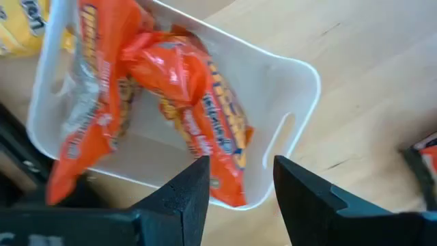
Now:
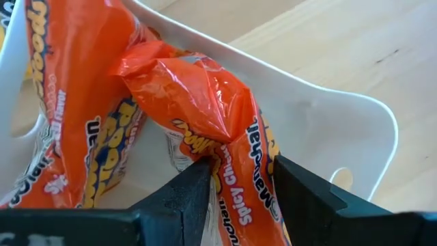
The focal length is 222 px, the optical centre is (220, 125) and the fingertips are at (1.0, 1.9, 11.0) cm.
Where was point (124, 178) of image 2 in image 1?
[129, 129]
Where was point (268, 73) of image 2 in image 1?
[237, 44]
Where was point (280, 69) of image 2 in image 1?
[245, 41]
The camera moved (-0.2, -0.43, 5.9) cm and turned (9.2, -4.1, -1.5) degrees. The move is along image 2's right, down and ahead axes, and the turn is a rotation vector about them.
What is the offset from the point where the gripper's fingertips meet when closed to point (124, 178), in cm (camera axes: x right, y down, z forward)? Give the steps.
Same point in image 1: (129, 129)
Lens distortion: small
Without the rotation = (129, 129) rotated by (-9.2, 4.1, 1.5) degrees = (145, 162)
Shift in x = 145 - 124 = 21 px
Pixels from centre = 145 - 220 = -75 px
Depth = (focal length × move right - pixels from centre × move ahead) / shift = (222 × (-0.2) - (-75) × 5.9) / 21 = (-44.4 - (-442.5)) / 21 = 398.1 / 21 = 19.0 cm
Right of the camera = (x - centre x) × depth / focal length = (124 - 220) × 19.0 / 222 = -8.2 cm
Down from the camera = (y - centre y) × depth / focal length = (178 - 125) × 19.0 / 222 = 4.5 cm
From the fingertips = (right, down, depth) - fingertips = (-8.2, 4.5, 19.0) - (1.0, 1.9, 11.0) = (-9.2, 2.6, 8.0) cm
Is that point where the fingertips would close? no
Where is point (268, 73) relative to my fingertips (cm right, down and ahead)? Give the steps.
Same point in image 1: (237, 44)
Lens distortion: small
Without the rotation = (237, 44) rotated by (-9.2, 4.1, 1.5) degrees = (254, 83)
Shift in x = 254 - 268 = -14 px
Pixels from centre = 254 - 220 = 34 px
Depth = (focal length × move right - pixels from centre × move ahead) / shift = (222 × (-0.2) - 34 × 5.9) / (-14) = (-44.4 - 200.6) / (-14) = -245 / (-14) = 17.5 cm
Right of the camera = (x - centre x) × depth / focal length = (268 - 220) × 17.5 / 222 = 3.8 cm
Down from the camera = (y - centre y) × depth / focal length = (73 - 125) × 17.5 / 222 = -4.1 cm
From the fingertips = (right, down, depth) - fingertips = (3.8, -4.1, 17.5) - (1.0, 1.9, 11.0) = (2.8, -6.0, 6.5) cm
Is that point where the fingertips would close? no
